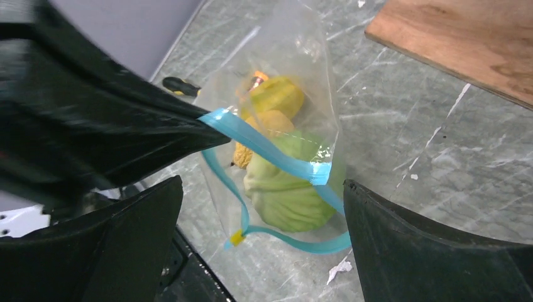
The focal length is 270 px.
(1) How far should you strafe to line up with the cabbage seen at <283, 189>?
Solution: My estimate is 1.6 centimetres right.
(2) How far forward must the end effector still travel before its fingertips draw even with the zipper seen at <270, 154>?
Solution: The zipper seen at <270, 154>: 2.7 centimetres.
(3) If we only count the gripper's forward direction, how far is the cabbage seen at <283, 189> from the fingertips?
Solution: 4.8 centimetres ahead.
